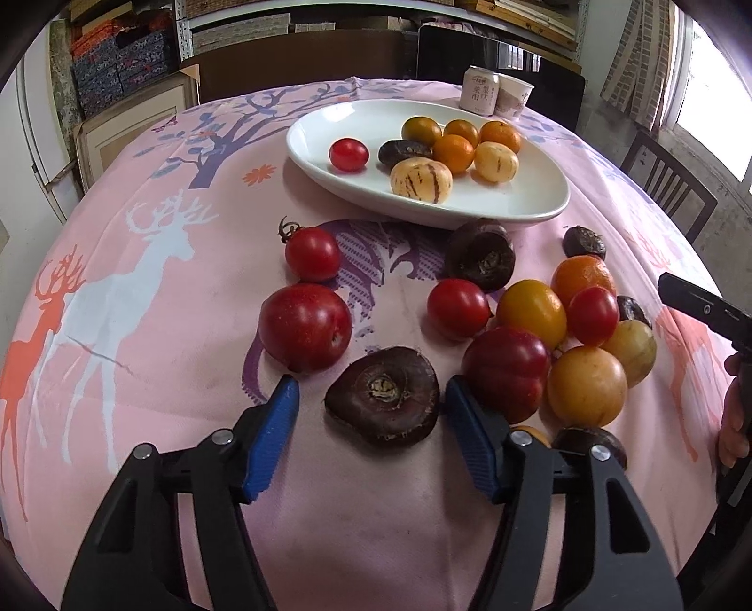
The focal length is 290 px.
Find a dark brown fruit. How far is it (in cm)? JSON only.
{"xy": [385, 395], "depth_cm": 10.4}
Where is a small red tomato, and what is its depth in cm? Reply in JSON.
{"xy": [593, 308], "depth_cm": 10.5}
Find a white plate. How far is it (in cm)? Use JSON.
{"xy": [536, 196], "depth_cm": 21.3}
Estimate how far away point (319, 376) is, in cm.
12.9
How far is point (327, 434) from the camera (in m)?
0.113
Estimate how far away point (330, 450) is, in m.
0.109
